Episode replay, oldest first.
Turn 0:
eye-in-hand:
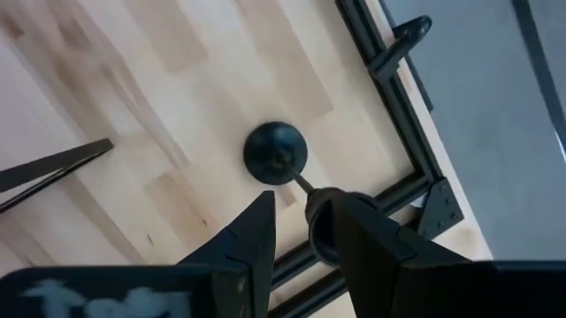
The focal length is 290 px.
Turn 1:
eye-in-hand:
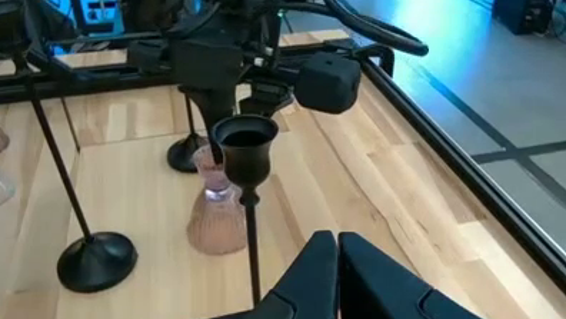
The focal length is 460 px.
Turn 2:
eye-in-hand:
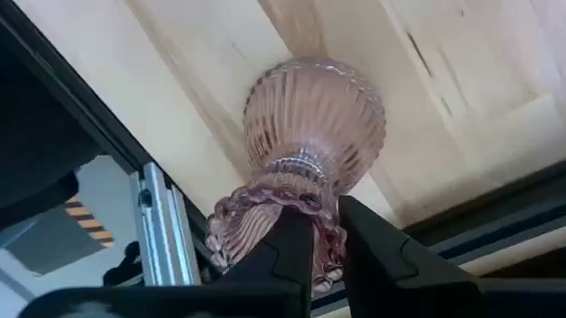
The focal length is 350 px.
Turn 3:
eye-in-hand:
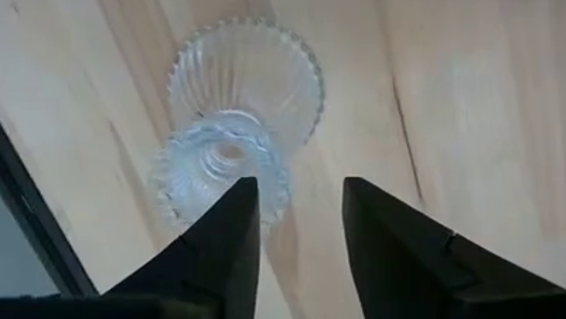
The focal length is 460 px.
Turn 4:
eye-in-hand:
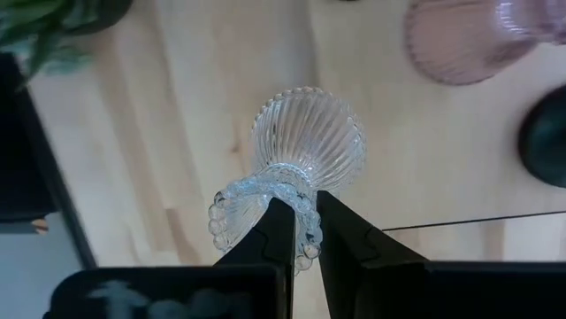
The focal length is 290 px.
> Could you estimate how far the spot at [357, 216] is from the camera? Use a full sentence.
The z-distance from the camera to the spot at [357, 216] is 84 mm.
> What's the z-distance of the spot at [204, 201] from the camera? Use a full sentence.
From the lens, the spot at [204, 201] is about 278 mm away.
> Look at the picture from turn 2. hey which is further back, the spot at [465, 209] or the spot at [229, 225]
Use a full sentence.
Looking at the spot at [465, 209] and the spot at [229, 225], the one further back is the spot at [465, 209].
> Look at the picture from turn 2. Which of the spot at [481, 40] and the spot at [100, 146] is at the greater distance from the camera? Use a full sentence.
Of the spot at [481, 40] and the spot at [100, 146], the more remote from the camera is the spot at [100, 146].
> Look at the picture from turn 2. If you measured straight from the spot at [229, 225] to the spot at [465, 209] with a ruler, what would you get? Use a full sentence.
The spot at [229, 225] and the spot at [465, 209] sit about 132 mm from each other.
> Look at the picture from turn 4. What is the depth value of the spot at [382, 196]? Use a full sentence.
The depth of the spot at [382, 196] is 210 mm.
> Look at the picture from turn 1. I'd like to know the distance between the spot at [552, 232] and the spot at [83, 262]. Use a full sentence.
Going straight from the spot at [552, 232] to the spot at [83, 262] covers 1966 mm.
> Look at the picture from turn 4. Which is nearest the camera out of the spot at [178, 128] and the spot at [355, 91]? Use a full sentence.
Between the spot at [178, 128] and the spot at [355, 91], the one closer to the camera is the spot at [355, 91].
